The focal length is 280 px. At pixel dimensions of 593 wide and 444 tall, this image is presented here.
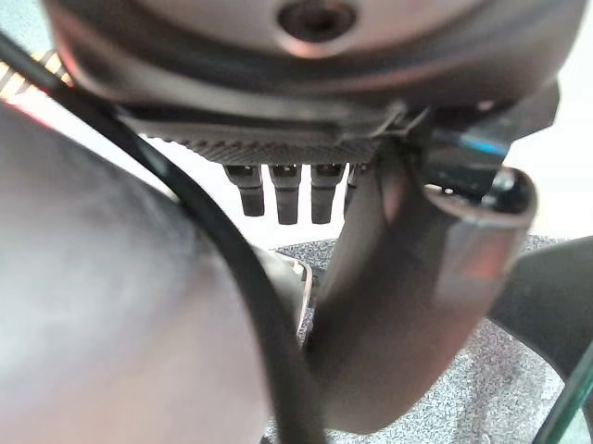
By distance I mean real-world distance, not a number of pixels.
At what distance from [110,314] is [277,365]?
40 millimetres

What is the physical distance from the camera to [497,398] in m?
0.53

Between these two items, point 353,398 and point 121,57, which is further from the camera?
point 353,398

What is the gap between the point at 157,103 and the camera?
0.06 metres

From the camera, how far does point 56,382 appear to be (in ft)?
0.18

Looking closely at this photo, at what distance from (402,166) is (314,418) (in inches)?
2.40

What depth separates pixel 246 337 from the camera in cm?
9.3

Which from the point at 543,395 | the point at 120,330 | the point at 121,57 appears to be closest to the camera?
the point at 121,57

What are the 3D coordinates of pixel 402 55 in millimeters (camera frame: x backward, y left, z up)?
(-44, -14, 28)

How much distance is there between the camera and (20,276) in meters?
0.05

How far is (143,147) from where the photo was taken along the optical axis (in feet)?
0.22

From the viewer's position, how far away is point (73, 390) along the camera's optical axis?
5.8 centimetres

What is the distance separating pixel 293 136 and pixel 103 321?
0.196ft

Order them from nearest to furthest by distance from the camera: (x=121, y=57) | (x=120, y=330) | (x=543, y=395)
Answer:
(x=121, y=57), (x=120, y=330), (x=543, y=395)

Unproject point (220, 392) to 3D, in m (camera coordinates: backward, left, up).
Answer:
(-0.085, 0.027, -0.047)

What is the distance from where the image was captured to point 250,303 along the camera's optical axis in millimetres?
66

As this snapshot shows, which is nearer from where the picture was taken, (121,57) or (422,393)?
(121,57)

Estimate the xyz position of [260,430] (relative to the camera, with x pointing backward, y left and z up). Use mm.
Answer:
(-99, 17, -68)

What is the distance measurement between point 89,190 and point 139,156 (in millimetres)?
14

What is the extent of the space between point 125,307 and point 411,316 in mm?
68

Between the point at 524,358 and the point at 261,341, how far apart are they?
0.66 m

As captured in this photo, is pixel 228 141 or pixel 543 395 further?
pixel 543 395

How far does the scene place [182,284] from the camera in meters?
0.08
